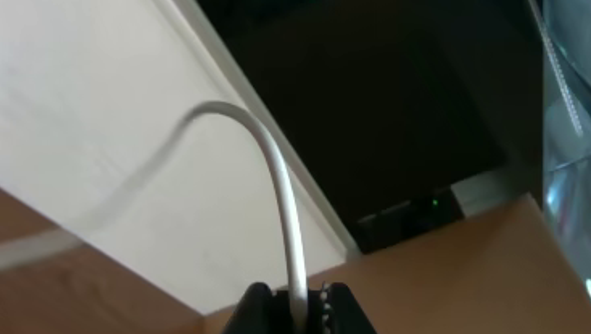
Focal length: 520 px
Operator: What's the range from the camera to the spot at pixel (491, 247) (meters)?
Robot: That's 1.056 meters.
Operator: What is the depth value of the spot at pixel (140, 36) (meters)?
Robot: 0.591 meters or so.
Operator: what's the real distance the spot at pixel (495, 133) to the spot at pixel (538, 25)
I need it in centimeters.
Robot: roughly 25.7 centimeters
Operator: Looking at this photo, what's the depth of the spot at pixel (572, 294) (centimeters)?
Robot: 96.2 centimeters.
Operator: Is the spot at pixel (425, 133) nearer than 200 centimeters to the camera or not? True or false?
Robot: true
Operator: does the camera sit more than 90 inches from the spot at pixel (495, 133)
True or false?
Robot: false
